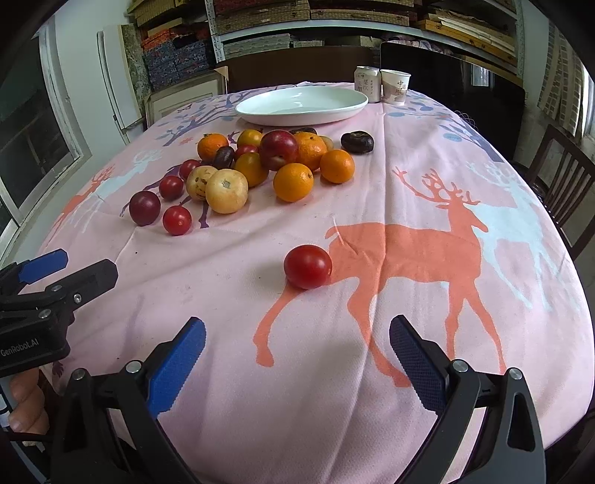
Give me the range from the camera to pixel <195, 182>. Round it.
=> approximately 21 centimetres
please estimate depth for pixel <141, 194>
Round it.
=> approximately 20 centimetres
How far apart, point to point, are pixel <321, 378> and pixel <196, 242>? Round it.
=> approximately 15 centimetres
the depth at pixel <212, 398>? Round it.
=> approximately 10 centimetres
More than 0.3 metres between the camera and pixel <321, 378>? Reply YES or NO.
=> NO
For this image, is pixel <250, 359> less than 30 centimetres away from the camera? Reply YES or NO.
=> YES
